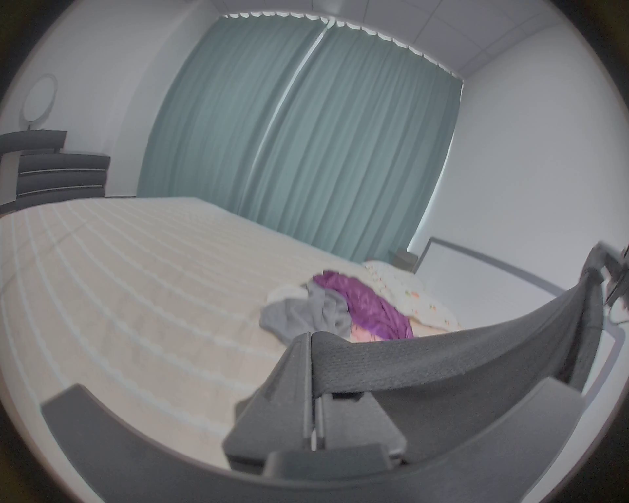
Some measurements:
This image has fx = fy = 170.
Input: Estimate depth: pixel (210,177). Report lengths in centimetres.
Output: I'd estimate 148.3 centimetres.
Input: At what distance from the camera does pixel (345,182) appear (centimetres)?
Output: Estimated at 144.2 centimetres.
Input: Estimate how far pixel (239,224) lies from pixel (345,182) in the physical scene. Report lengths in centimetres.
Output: Somewhere around 97.1 centimetres.
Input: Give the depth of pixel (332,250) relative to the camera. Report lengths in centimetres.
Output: Roughly 161.2 centimetres from the viewpoint.
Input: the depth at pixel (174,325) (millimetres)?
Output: 249 millimetres.
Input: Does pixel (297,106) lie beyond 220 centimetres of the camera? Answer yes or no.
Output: No
